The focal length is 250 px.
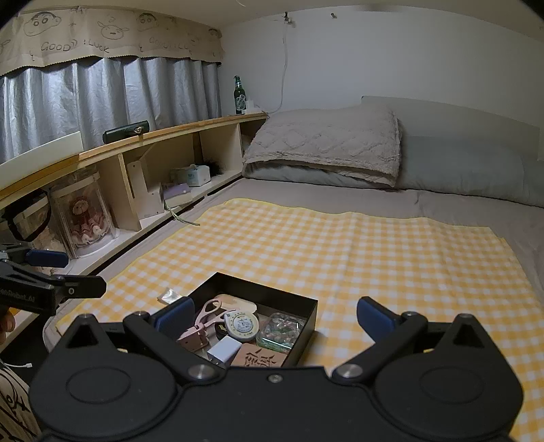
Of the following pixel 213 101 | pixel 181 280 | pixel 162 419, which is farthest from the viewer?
pixel 213 101

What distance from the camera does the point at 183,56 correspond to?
3.382 feet

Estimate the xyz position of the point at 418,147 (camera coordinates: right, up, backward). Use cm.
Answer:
(65.4, 41.0, -99.7)

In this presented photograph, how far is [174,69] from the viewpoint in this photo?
3.443ft

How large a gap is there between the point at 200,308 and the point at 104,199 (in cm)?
56.1

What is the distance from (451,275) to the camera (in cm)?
47.3

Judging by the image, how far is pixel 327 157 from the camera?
3.352ft

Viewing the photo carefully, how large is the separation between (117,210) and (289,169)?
737mm

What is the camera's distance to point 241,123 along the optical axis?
126.4cm

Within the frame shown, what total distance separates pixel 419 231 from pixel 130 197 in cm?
85.1

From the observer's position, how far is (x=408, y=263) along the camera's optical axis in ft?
1.761

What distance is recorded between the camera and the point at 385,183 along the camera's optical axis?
96.1cm

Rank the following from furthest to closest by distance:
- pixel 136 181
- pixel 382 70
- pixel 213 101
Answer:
1. pixel 213 101
2. pixel 382 70
3. pixel 136 181

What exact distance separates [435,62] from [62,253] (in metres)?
1.582

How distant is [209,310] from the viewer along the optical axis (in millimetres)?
434

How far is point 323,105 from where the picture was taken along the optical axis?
4.148 ft

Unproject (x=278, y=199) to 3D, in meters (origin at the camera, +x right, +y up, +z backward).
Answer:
(0.001, 0.139, -0.958)

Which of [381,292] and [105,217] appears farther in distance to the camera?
[105,217]

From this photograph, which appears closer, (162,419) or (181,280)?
(162,419)

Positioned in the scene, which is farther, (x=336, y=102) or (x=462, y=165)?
(x=336, y=102)

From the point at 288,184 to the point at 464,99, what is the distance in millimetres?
1085

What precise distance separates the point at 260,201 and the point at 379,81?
0.929 meters

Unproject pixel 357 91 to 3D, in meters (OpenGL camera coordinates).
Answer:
(0.429, 0.777, -1.157)
